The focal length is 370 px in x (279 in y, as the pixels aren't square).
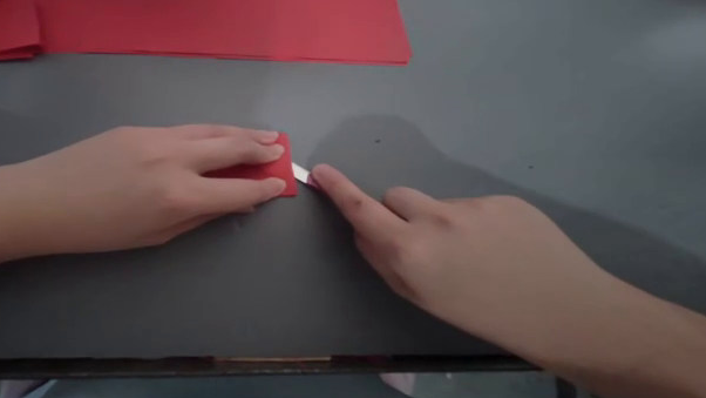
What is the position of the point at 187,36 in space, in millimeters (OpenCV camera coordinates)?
(-100, -134, 195)

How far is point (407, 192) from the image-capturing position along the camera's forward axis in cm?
20.2

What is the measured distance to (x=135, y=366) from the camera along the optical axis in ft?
0.592

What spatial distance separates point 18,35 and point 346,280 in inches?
10.34

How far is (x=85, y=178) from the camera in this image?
0.123 metres

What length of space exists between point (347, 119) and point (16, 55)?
20.7cm

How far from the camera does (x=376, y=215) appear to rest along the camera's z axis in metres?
0.188

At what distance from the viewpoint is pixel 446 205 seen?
0.589 ft

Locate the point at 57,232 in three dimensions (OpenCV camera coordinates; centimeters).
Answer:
(-11.4, 2.0, 12.5)

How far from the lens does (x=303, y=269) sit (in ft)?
0.673

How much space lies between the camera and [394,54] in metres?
0.254

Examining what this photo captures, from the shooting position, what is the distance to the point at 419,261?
6.69 inches

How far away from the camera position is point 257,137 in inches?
7.73

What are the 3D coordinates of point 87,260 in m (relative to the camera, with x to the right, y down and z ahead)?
(-0.129, 0.043, 0.164)
